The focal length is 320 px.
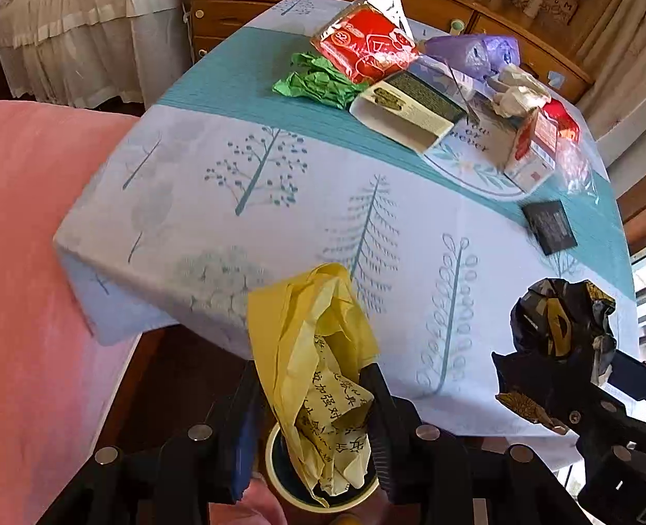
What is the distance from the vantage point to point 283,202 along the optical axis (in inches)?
9.43

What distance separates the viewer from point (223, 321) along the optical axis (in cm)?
19.5

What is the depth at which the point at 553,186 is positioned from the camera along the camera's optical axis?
31.5cm

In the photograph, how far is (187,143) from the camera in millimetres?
255

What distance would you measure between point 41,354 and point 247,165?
0.36m

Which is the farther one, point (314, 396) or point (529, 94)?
point (529, 94)

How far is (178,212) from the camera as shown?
0.735 ft

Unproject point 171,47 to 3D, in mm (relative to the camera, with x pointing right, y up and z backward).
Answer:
(-556, 835, -912)

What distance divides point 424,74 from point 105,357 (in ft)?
1.98

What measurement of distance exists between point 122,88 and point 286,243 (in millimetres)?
1369

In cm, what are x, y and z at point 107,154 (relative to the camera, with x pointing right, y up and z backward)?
(-32.5, 17.6, -39.1)

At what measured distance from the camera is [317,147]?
0.27 m

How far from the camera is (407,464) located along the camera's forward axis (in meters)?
0.06

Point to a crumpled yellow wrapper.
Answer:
[314, 333]

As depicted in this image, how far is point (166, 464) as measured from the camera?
0.06m

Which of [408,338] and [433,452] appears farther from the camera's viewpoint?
[408,338]

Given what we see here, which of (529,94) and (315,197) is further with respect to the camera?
(529,94)

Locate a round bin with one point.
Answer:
[281,484]

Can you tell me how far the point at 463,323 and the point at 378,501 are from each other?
0.77 meters
